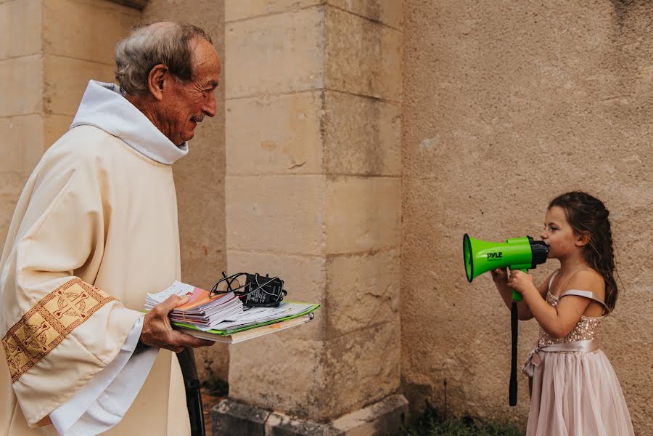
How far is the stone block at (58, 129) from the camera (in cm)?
491.0
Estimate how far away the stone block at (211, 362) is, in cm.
505.5
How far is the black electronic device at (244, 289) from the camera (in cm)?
189.4
